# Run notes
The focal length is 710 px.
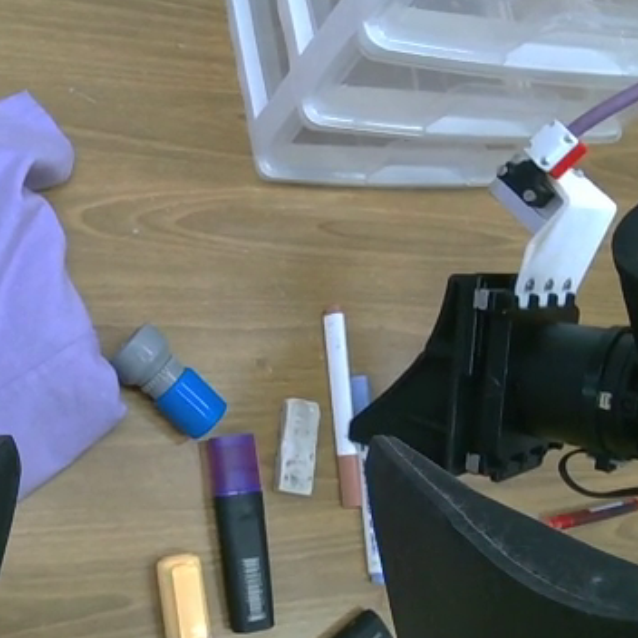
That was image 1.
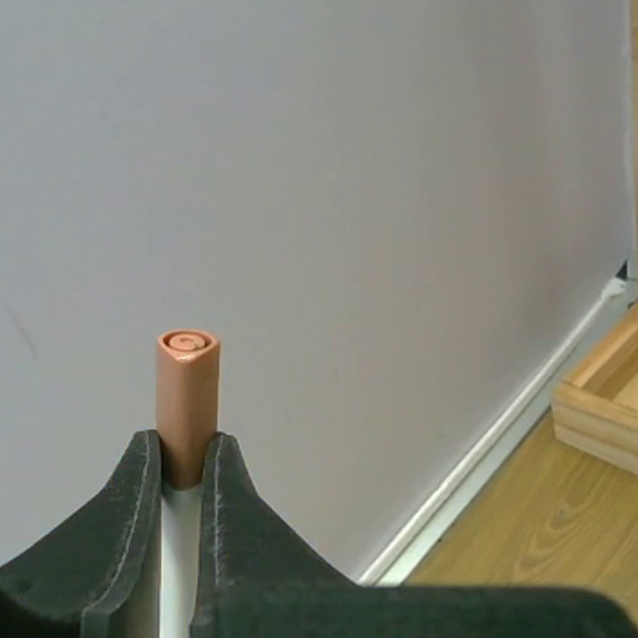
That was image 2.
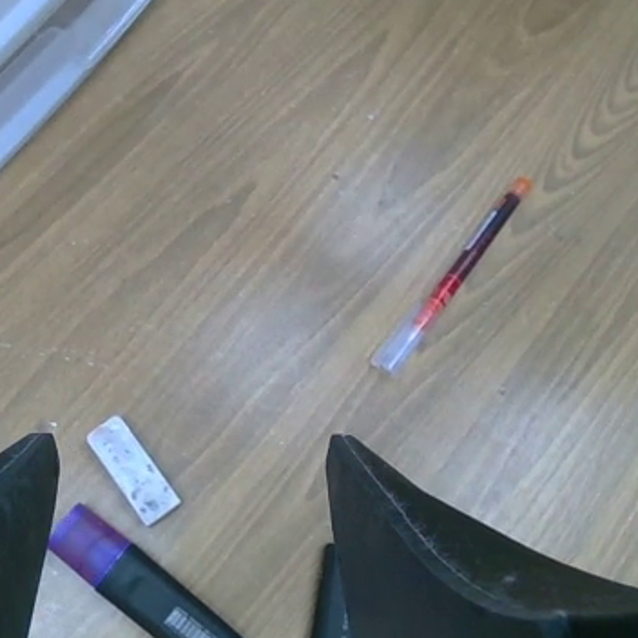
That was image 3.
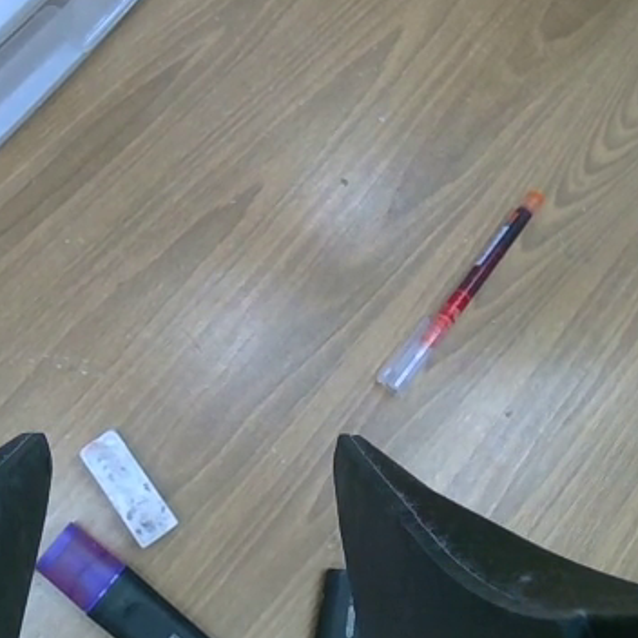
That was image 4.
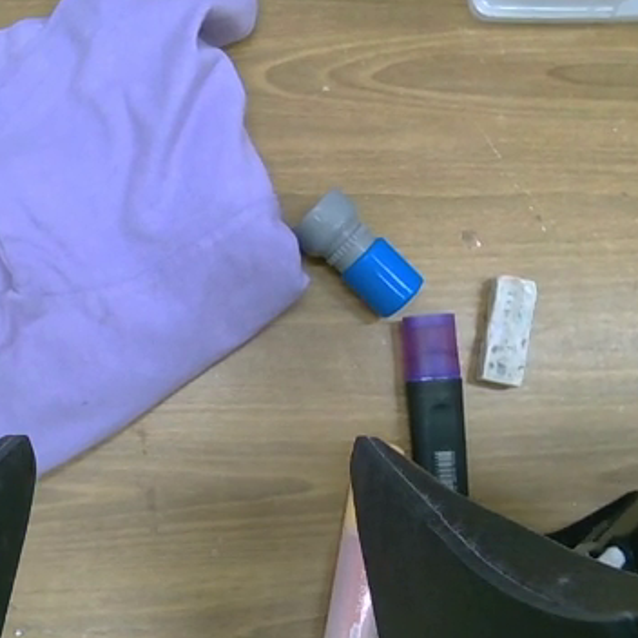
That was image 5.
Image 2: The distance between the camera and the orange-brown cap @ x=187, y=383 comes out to 134 millimeters.
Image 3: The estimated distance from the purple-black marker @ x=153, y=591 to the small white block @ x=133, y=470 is 58 millimeters.
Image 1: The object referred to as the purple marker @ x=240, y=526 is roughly 104 millimeters long.
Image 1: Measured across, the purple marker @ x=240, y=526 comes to 26 millimeters.
